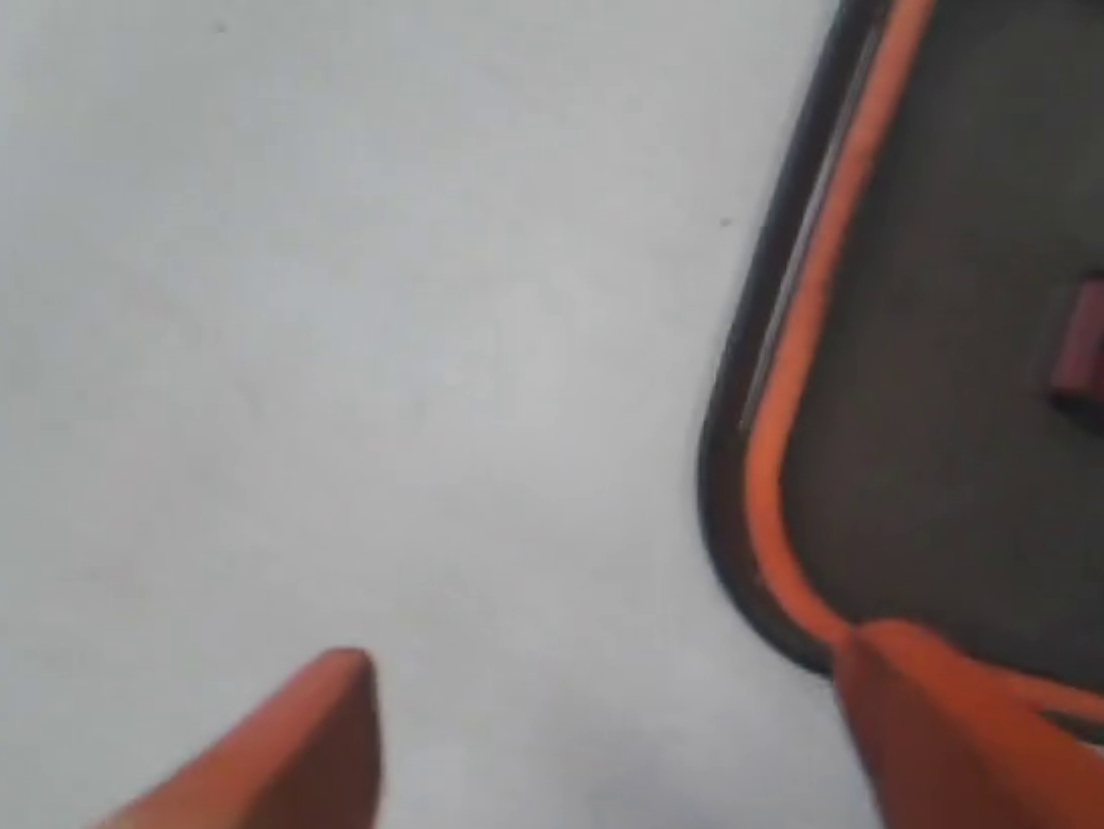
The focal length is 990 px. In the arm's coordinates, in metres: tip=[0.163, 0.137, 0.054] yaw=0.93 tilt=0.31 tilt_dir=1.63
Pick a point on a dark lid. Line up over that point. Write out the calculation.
Dark lid: pixel (989, 466)
Where the gripper would land: (537, 567)
Gap right in the image ≈ 0.092 m
Gap up in the image ≈ 0.017 m
Image right, in the arm's axes = (cos(yaw), sin(yaw)) = (cos(0.93), sin(0.93)) = (0.598, 0.802)
Image up, in the arm's axes = (-sin(yaw), cos(yaw)) = (-0.802, 0.598)
Move = gap right · image right + gap up · image up = 0.092 · (0.598, 0.802) + 0.017 · (-0.802, 0.598) = (0.041, 0.084) m
Target = tip + move = (0.163, 0.137) + (0.041, 0.084) = (0.204, 0.221) m
Distance to move = √(0.041² + 0.084²) = 0.093 m
Lined up to begin with (within 0.02 m)? 0.093 ≥ 0.02, so no
